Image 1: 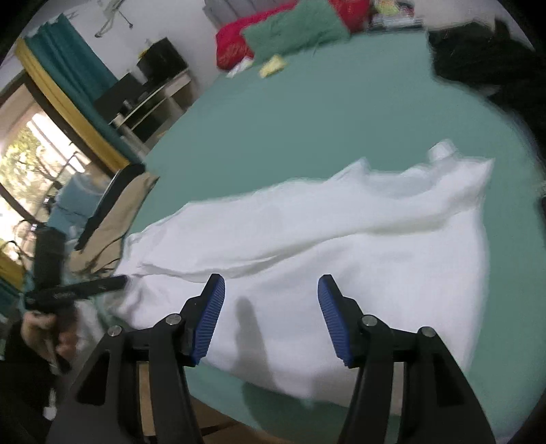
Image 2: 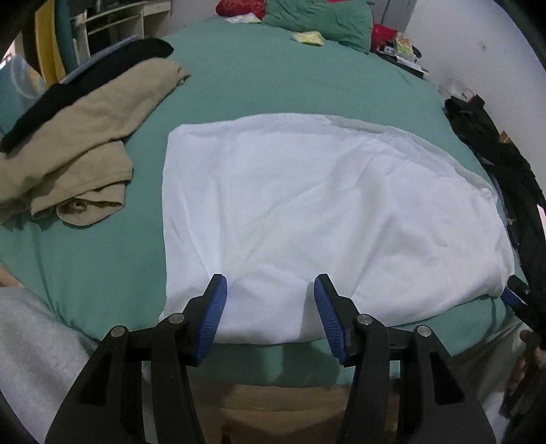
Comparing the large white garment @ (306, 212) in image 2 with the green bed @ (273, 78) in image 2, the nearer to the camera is the large white garment.
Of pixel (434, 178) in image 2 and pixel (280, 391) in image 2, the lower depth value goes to pixel (280, 391) in image 2.
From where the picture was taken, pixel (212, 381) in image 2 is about 103 millimetres away.
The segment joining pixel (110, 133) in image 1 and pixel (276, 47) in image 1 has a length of 1397 millimetres.
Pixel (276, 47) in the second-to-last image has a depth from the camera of 844 millimetres.
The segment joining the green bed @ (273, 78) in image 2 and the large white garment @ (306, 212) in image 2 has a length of 286 millimetres.
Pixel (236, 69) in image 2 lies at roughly 318 millimetres from the camera.
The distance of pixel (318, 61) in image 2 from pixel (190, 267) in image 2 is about 584 millimetres.
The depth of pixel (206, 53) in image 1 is 1435 millimetres.
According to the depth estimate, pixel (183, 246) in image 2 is 137 millimetres from the camera.
